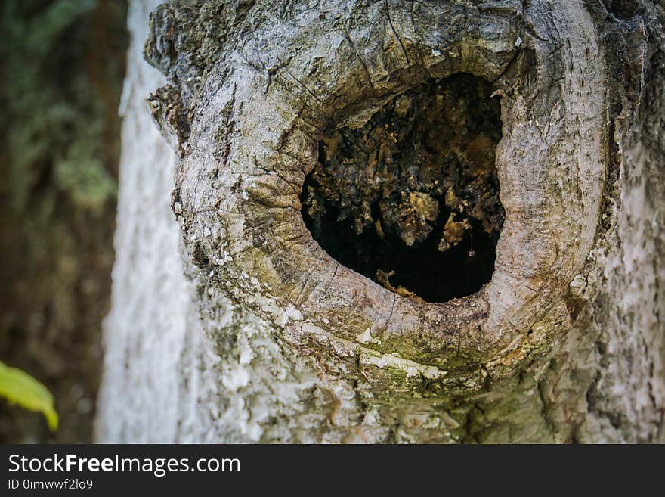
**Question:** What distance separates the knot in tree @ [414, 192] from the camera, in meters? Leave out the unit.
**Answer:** 0.391

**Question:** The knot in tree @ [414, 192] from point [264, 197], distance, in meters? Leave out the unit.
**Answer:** 0.078

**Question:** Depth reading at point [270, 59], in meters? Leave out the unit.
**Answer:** 0.349

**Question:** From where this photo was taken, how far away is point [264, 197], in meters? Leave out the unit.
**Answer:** 0.345

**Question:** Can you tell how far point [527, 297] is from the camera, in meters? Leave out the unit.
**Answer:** 0.351

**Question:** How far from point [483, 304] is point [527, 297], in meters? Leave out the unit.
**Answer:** 0.018

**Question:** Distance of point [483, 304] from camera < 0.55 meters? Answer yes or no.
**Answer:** yes

